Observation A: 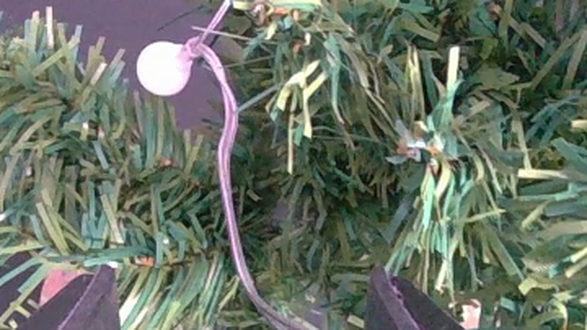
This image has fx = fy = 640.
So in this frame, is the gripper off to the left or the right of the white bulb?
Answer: right
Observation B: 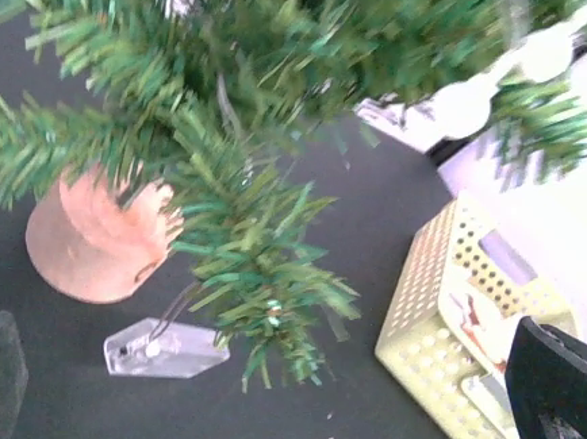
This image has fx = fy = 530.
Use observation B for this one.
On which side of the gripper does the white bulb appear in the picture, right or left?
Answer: right
